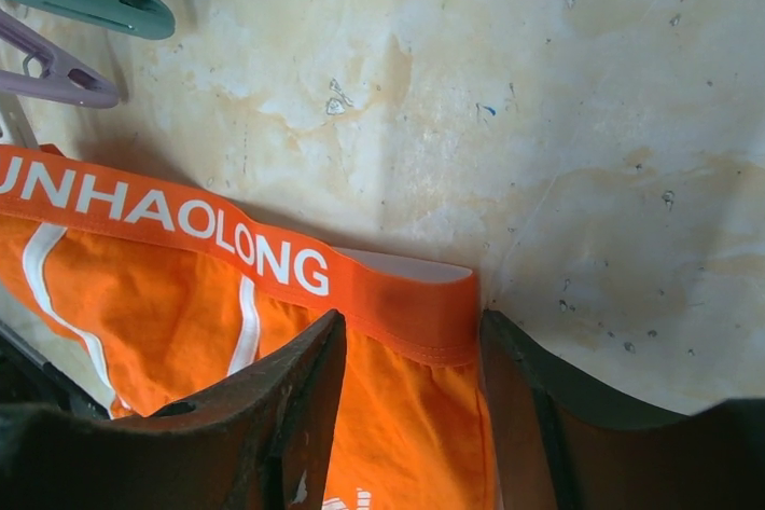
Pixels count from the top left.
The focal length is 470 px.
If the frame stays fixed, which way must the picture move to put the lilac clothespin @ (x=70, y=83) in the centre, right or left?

right

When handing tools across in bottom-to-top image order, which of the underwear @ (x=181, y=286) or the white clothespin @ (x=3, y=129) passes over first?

the underwear

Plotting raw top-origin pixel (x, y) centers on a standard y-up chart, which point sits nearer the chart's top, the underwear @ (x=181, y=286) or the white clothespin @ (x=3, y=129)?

the underwear

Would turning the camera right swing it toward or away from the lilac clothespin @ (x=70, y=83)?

away from

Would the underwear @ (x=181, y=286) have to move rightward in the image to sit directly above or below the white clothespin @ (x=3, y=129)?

no

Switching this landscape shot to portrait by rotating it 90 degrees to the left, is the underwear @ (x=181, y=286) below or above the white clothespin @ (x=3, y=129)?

above

